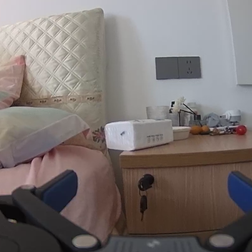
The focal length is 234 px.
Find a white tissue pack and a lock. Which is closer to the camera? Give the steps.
White tissue pack: pixel (139, 134), depth: about 46.9 cm
Lock: pixel (145, 180), depth: about 41.0 cm
Depths: 41.0 < 46.9
Closer: lock
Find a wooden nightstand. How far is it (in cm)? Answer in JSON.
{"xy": [214, 151], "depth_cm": 41.8}
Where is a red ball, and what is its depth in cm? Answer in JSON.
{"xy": [241, 130], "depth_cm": 65.0}
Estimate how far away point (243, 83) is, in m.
0.86
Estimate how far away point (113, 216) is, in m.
0.56
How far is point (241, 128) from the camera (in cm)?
65.2
